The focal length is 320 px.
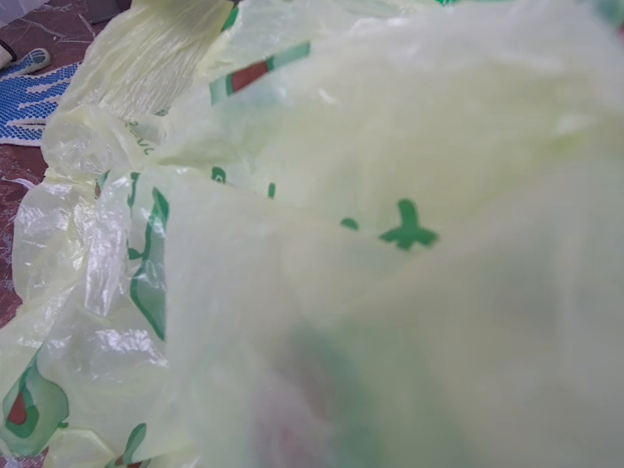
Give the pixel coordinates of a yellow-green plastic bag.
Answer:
(383, 195)

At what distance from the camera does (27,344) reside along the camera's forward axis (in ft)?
0.421

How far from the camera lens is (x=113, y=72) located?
0.168 m

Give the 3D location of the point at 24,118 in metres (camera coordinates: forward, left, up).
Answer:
(0.316, 0.304, 0.113)

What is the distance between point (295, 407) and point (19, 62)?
0.526 metres

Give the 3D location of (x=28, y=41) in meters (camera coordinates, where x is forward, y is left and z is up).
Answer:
(0.411, 0.389, 0.246)

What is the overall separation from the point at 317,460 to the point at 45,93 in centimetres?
44.8

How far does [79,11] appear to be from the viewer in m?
0.452

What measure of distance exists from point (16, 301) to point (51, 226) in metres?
0.126

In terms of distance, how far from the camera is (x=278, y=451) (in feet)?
0.230

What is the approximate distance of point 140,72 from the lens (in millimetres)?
171

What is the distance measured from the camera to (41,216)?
0.507ft

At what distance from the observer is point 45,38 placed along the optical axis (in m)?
0.414

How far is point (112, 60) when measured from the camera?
0.168 meters
